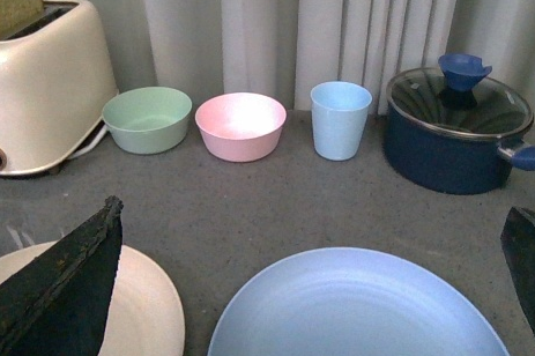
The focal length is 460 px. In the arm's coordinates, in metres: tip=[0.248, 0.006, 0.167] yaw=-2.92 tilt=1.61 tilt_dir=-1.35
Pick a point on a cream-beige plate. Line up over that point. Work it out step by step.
Cream-beige plate: at (149, 320)
Where the gripper would land: below the image
Gap right in the image ~ -0.114 m
Gap up in the image ~ 0.172 m
Image right, in the arm's axes = (cos(yaw), sin(yaw)) = (cos(-2.92), sin(-2.92)) = (-0.976, -0.220)
Image up, in the arm's axes = (-sin(yaw), cos(yaw)) = (0.220, -0.976)
Move = gap right * image right + gap up * image up = -0.114 * (-0.976, -0.220) + 0.172 * (0.220, -0.976) = (0.149, -0.143) m
Target = tip + move = (0.248, 0.006) + (0.149, -0.143) = (0.397, -0.137) m
Length of the move = sqrt(0.149**2 + (-0.143)**2) = 0.207 m
Lined up before the move (within 0.02 m)? 0.207 >= 0.02, so no
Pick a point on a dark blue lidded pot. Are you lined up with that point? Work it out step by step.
Dark blue lidded pot: at (461, 128)
Where the gripper would land: below the image
Gap right in the image ~ 0.190 m
Gap up in the image ~ 0.351 m
Image right, in the arm's axes = (cos(yaw), sin(yaw)) = (cos(-2.92), sin(-2.92)) = (-0.976, -0.220)
Image up, in the arm's axes = (-sin(yaw), cos(yaw)) = (0.220, -0.976)
Move = gap right * image right + gap up * image up = 0.190 * (-0.976, -0.220) + 0.351 * (0.220, -0.976) = (-0.108, -0.384) m
Target = tip + move = (0.248, 0.006) + (-0.108, -0.384) = (0.140, -0.378) m
Length of the move = sqrt((-0.108)**2 + (-0.384)**2) = 0.399 m
Lined up (within 0.02 m)? 0.399 >= 0.02, so no
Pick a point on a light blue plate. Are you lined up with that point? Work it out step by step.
Light blue plate: at (363, 325)
Where the gripper would land: below the image
Gap right in the image ~ 0.061 m
Gap up in the image ~ 0.178 m
Image right, in the arm's axes = (cos(yaw), sin(yaw)) = (cos(-2.92), sin(-2.92)) = (-0.976, -0.220)
Image up, in the arm's axes = (-sin(yaw), cos(yaw)) = (0.220, -0.976)
Move = gap right * image right + gap up * image up = 0.061 * (-0.976, -0.220) + 0.178 * (0.220, -0.976) = (-0.020, -0.187) m
Target = tip + move = (0.248, 0.006) + (-0.020, -0.187) = (0.228, -0.181) m
Length of the move = sqrt((-0.020)**2 + (-0.187)**2) = 0.188 m
Lined up (within 0.02 m)? 0.188 >= 0.02, so no
